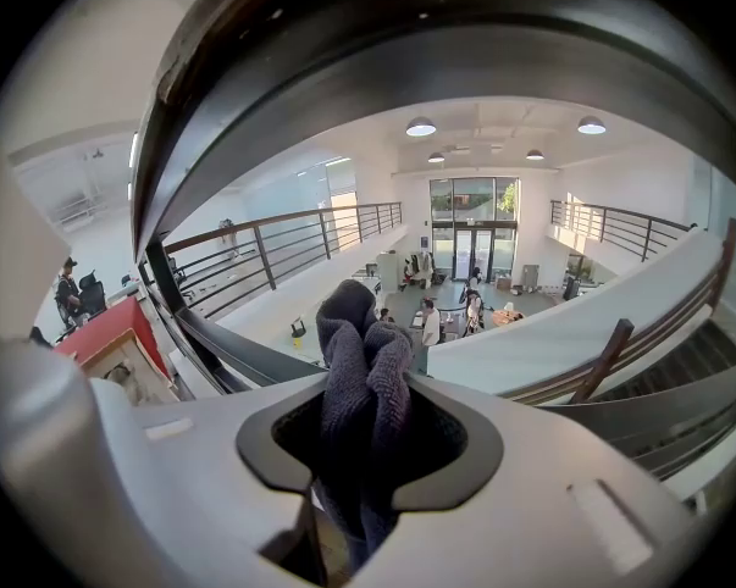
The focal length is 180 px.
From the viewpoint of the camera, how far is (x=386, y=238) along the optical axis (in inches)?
196.84

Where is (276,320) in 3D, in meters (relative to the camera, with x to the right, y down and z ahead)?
(-1.045, 0.302, 1.977)

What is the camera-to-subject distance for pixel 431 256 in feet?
23.578

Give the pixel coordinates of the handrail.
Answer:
(474,42)

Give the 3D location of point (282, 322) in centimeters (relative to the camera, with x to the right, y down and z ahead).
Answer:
(-101.2, 34.2, 206.6)

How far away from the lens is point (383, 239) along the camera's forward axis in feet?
15.938

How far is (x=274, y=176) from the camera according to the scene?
493.5 cm

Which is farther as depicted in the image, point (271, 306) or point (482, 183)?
point (482, 183)

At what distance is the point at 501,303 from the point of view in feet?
18.355

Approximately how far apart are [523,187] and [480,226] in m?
2.162

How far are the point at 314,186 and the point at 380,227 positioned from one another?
2245 millimetres

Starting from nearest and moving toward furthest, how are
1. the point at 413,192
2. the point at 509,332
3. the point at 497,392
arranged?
the point at 509,332
the point at 497,392
the point at 413,192

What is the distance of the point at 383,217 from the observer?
5565mm

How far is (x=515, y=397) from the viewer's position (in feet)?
5.347

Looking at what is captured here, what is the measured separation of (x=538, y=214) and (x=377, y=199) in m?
5.854

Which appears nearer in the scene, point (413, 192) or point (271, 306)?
point (271, 306)

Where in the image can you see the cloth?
(360,390)

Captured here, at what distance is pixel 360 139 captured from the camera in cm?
358.1

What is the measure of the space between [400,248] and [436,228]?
1.662 meters
